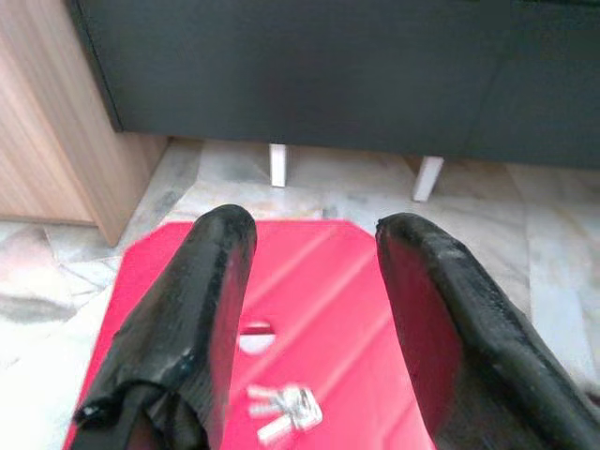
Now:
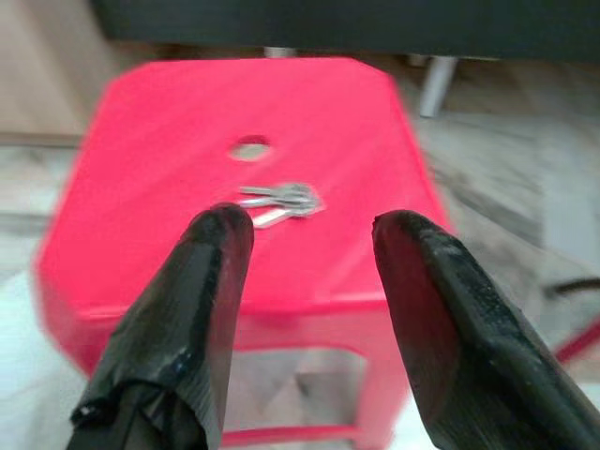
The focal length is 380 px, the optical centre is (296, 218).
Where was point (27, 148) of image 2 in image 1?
[32, 225]
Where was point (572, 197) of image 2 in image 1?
[559, 290]
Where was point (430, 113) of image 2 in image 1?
[423, 198]
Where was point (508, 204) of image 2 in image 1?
hidden
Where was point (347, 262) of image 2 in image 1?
out of view
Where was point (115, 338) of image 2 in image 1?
on the gripper
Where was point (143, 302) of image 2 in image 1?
on the gripper
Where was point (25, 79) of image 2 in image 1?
[38, 172]
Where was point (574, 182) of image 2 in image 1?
[561, 274]
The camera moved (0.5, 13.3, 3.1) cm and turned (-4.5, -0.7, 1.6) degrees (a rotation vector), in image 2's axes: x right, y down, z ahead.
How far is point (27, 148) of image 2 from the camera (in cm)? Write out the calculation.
Match in image 1: (32, 225)
Lens distortion: small
Corrected for the turn = (32, 225) rotated by (4.5, 0.7, -1.6) degrees = (38, 202)
Shift in y = 202 − 148 = 54 px
Pixels from centre = 202 − 218 = -16 px
Depth = (focal length × move down − pixels from centre × move ahead) ÷ shift = (380 × 13.3 − (-16) × 3.1) ÷ 54 = (5054 − (-49.6)) ÷ 54 = 5103.6 ÷ 54 = 94.5 cm
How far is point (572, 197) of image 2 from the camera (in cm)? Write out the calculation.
Match in image 1: (559, 290)
Lens distortion: small
Corrected for the turn = (559, 290) rotated by (4.5, 0.7, -1.6) degrees = (564, 253)
Shift in y = 253 − 197 = 56 px
Pixels from centre = 253 − 218 = 35 px
Depth = (focal length × move down − pixels from centre × move ahead) ÷ shift = (380 × 13.3 − 35 × 3.1) ÷ 56 = (5054 − 108.5) ÷ 56 = 4945.5 ÷ 56 = 88.3 cm
